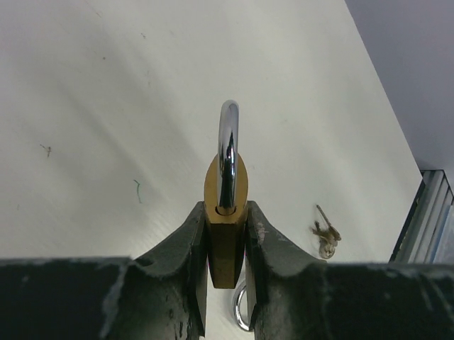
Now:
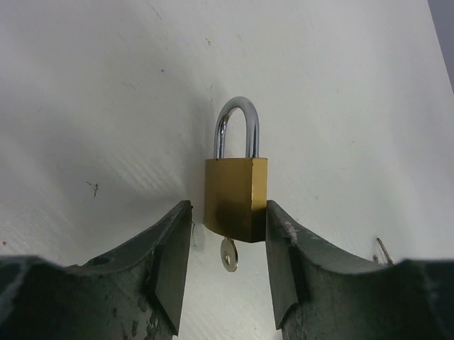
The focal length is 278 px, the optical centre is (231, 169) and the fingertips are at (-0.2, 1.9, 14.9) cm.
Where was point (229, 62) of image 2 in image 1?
[163, 53]
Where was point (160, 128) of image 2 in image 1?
[104, 104]
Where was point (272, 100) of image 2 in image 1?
[204, 84]
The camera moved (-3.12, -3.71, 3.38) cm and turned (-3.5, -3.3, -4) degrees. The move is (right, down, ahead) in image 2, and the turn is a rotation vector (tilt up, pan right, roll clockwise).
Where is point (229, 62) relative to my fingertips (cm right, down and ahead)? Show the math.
Match in image 1: (163, 53)
Lens distortion: small
Corrected for the turn = (163, 53) rotated by (3.5, 3.3, 4) degrees = (187, 30)
Shift in x = 187 - 229 = -42 px
Pixels from centre = 187 - 231 = -44 px
Depth = (focal length · move right - pixels from centre · move ahead) / shift = (278 · (-3.12) - (-44) · 3.38) / (-42) = (-867.36 - (-148.72)) / (-42) = -718.64 / (-42) = 17.1 cm
Right of the camera = (x - centre x) · depth / focal length = (229 - 231) · 17.1 / 278 = -0.1 cm
Down from the camera = (y - centre y) · depth / focal length = (62 - 169) · 17.1 / 278 = -6.6 cm
From the fingertips = (right, down, depth) - fingertips = (-0.1, -6.6, 17.1) - (-0.2, 1.9, 14.9) = (0.1, -8.5, 2.2) cm
Between the fingers? no
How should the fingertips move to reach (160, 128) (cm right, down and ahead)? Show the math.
Match in image 1: (104, 104)
Lens distortion: small
Corrected for the turn = (104, 104) rotated by (3.5, 3.3, 4) degrees = (126, 79)
Shift in y = 79 - 128 = -49 px
Pixels from centre = 79 - 169 = -90 px
Depth = (focal length · move down - pixels from centre · move ahead) / shift = (278 · (-3.71) - (-90) · 3.38) / (-49) = (-1031.38 - (-304.2)) / (-49) = -727.18 / (-49) = 14.8 cm
Right of the camera = (x - centre x) · depth / focal length = (160 - 231) · 14.8 / 278 = -3.8 cm
Down from the camera = (y - centre y) · depth / focal length = (128 - 169) · 14.8 / 278 = -2.2 cm
From the fingertips = (right, down, depth) - fingertips = (-3.8, -2.2, 14.8) - (-0.2, 1.9, 14.9) = (-3.6, -4.1, -0.1) cm
Between the fingers? no
